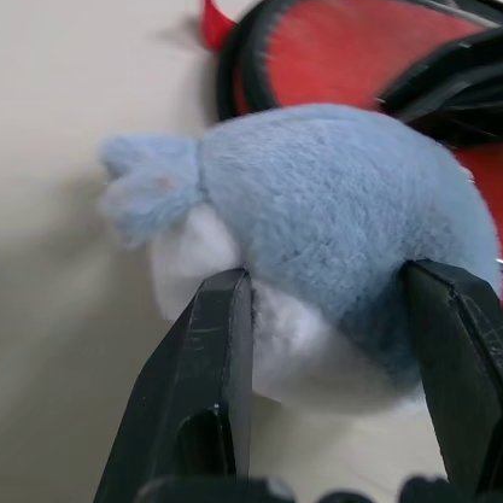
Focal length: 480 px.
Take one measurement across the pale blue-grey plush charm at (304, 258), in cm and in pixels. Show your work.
True size: about 6.8 cm
Opposite edges: (279, 110), (331, 410)
Size in pixels = sqrt((331 - 279)^2 + (410 - 110)^2) = 304 px
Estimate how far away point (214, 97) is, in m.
0.18
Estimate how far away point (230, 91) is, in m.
0.17
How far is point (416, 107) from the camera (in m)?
0.16
